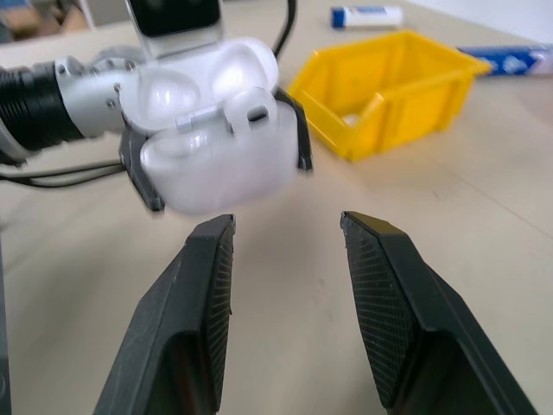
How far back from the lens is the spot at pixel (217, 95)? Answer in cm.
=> 12.2 cm
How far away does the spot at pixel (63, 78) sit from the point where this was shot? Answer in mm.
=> 229 mm
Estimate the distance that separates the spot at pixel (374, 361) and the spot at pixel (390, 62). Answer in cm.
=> 43.3 cm
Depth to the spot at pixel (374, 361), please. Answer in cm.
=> 7.4 cm
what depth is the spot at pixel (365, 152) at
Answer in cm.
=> 35.0 cm
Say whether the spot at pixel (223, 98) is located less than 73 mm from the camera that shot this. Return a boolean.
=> false
